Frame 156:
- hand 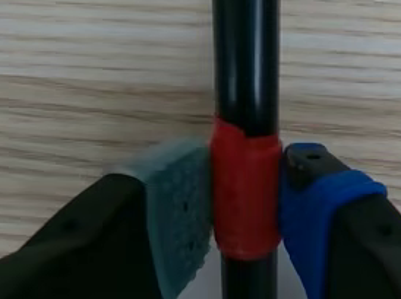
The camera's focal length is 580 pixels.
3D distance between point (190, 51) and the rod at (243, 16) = 4 cm
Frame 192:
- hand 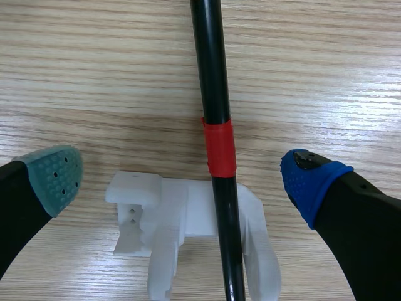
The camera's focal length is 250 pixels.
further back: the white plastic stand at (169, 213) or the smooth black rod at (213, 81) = The white plastic stand
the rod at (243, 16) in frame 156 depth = 10 cm
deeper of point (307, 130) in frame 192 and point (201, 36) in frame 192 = Point (307, 130) in frame 192
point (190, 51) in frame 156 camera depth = 14 cm
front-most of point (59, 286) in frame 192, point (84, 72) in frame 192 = Point (84, 72) in frame 192
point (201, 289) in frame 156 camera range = 15 cm
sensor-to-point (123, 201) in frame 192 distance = 14 cm
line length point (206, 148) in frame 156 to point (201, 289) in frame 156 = 5 cm
